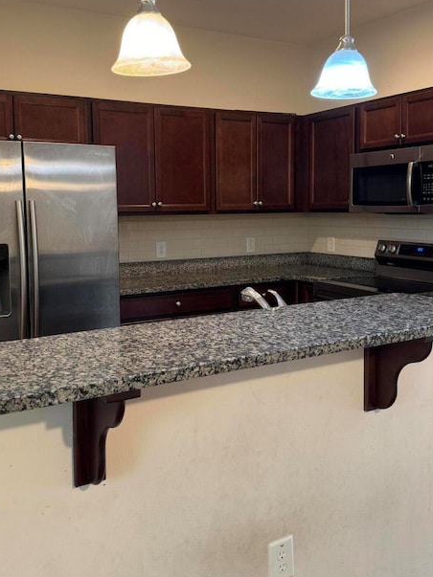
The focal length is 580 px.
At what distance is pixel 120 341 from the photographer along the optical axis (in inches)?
59.9

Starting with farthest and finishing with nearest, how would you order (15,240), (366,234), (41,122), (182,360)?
(366,234)
(41,122)
(15,240)
(182,360)

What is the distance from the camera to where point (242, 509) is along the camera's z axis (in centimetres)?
168

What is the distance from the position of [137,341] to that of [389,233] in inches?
122

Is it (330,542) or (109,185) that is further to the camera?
(109,185)

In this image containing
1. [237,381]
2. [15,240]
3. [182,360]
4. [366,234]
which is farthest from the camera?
[366,234]

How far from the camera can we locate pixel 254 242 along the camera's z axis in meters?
4.71

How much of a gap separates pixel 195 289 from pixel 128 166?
0.92 m

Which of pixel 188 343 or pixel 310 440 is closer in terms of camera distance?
pixel 188 343

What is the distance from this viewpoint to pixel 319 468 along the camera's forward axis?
5.95 ft

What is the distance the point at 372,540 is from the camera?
1.96m

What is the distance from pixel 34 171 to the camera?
2.85 m

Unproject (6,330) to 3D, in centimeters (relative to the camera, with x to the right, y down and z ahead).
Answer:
(-105, 21, 289)

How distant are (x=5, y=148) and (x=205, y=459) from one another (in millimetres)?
1924

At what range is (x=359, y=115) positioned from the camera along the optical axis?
3.92 metres

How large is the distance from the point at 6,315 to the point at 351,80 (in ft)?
6.43

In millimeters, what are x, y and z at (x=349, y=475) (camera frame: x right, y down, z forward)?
(417, 585, 1882)

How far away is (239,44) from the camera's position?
14.5 feet

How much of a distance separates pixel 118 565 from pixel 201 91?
3552 mm

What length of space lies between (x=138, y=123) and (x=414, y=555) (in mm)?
2870

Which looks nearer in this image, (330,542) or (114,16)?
(330,542)

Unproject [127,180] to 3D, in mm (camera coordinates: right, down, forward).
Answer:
(-582, -711, 3741)

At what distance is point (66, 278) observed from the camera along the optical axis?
301 centimetres
